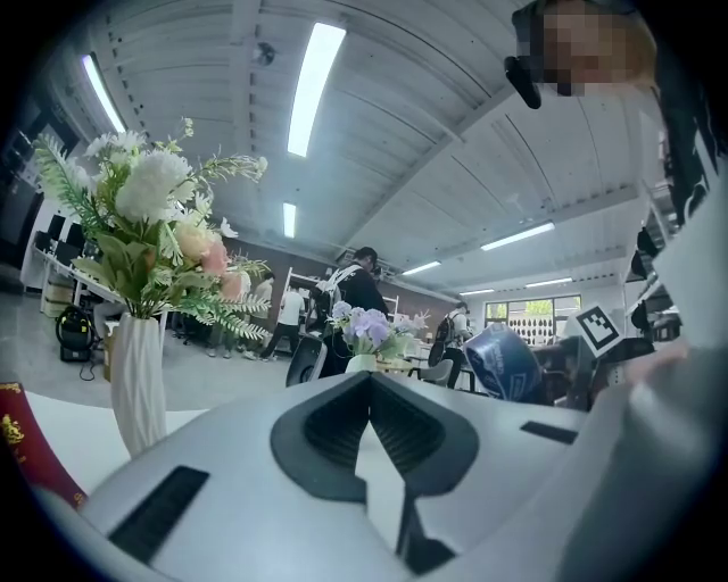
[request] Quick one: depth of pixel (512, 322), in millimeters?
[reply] Depth: 4289 mm.
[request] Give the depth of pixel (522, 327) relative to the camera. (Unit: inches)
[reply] Close to 155.8 in.
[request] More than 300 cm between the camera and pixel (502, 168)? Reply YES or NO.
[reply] NO
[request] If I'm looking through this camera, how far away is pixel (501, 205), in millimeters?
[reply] Roughly 1956 mm.
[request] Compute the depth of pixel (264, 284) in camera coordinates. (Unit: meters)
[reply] Roughly 3.058 m.
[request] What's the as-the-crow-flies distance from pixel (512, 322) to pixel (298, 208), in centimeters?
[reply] Somewhere around 642.1 cm.
